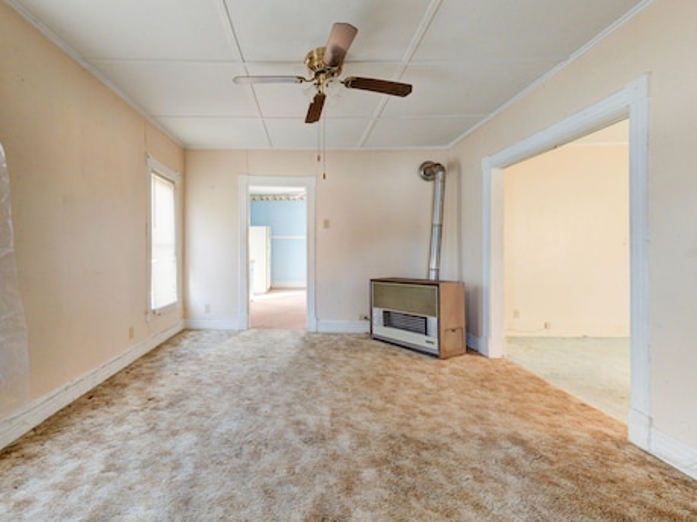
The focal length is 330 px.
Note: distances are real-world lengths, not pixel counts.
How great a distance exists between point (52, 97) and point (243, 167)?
2.46m

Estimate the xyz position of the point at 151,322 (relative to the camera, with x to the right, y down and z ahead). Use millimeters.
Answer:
(-2148, 656, 3349)

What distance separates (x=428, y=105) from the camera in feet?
10.3

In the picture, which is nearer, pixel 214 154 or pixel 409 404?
pixel 409 404

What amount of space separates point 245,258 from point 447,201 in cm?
273

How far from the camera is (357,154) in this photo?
14.6 feet

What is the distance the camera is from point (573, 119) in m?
2.48

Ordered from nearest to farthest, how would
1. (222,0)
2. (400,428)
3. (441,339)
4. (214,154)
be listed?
(222,0), (400,428), (441,339), (214,154)

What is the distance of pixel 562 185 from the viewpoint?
445 cm

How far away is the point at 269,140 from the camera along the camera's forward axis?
3.95m

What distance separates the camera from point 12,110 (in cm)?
159

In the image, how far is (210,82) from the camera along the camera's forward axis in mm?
2463

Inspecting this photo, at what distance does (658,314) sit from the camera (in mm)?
1979

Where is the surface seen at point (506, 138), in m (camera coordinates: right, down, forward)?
(1.41, -1.14, 3.29)

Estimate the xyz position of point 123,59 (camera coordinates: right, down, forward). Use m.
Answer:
(-1.60, -1.43, 2.11)

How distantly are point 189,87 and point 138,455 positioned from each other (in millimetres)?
2614

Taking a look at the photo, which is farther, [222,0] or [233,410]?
[233,410]

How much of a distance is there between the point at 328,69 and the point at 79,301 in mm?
2355

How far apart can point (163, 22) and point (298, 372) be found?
2.73 m

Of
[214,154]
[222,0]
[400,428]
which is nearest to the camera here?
[222,0]

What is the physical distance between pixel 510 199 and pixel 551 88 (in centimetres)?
183

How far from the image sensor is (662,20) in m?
1.91

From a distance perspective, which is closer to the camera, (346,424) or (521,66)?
(346,424)
